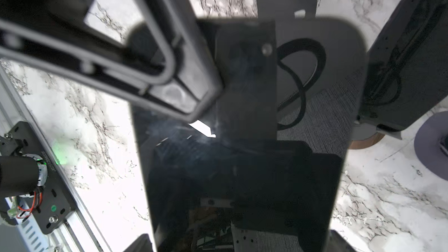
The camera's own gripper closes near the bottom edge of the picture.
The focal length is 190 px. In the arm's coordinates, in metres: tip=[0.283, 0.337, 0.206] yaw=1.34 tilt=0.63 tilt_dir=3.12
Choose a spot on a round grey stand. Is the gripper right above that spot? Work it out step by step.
Round grey stand: at (447, 120)
Going straight down, the gripper lands at: (229, 245)
Offset right in the picture ~ 0.266 m
Offset up in the picture ~ 0.092 m
Picture right, in the arm's axes = (cos(yaw), sin(yaw)) = (cos(1.34), sin(1.34)) = (0.229, 0.973)
Picture up, in the arm's axes = (-sin(yaw), cos(yaw)) = (-0.973, 0.229)
Move = offset right * picture right + offset up * picture up = 0.266 * (0.229, 0.973) + 0.092 * (-0.973, 0.229) = (-0.029, 0.280) m
Target = tip + move = (0.283, 0.337) + (-0.029, 0.280) = (0.254, 0.617) m
Distance to move = sqrt((-0.029)**2 + 0.280**2) = 0.281 m
Lined up (within 0.02 m)? 0.281 >= 0.02, so no
